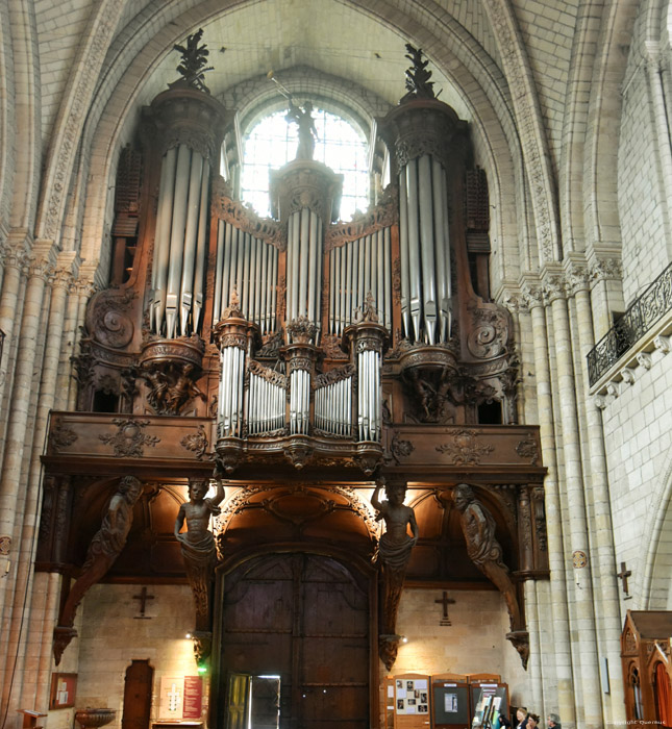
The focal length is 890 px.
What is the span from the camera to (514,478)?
15234 mm

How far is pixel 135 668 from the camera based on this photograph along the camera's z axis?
16609mm

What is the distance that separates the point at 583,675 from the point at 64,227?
11813mm

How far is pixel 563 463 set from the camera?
49.5ft

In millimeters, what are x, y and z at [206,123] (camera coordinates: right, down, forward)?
(-2735, -5106, 18906)

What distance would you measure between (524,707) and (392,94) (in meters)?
14.4

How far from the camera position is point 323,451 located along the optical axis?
1405 cm

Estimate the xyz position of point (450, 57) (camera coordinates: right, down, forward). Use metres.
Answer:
(2.47, -6.60, 19.22)

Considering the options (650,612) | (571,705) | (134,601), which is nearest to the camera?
(650,612)

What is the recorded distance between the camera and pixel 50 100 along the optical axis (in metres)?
16.5

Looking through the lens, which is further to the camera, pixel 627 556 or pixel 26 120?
pixel 26 120

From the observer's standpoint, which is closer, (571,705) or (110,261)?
(571,705)

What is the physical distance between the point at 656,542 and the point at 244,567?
838 centimetres

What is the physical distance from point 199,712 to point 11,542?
5.12m

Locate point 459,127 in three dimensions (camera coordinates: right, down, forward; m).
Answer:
(2.73, -5.22, 19.66)

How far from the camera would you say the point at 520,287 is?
55.4 ft

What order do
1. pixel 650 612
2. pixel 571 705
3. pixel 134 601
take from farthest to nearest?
pixel 134 601 > pixel 571 705 > pixel 650 612

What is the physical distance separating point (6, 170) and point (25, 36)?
237cm

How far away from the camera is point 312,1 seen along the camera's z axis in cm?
2078

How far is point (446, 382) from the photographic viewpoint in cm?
1658

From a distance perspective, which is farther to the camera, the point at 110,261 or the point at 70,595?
the point at 110,261

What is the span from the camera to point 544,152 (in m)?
17.0

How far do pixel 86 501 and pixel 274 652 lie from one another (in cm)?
501
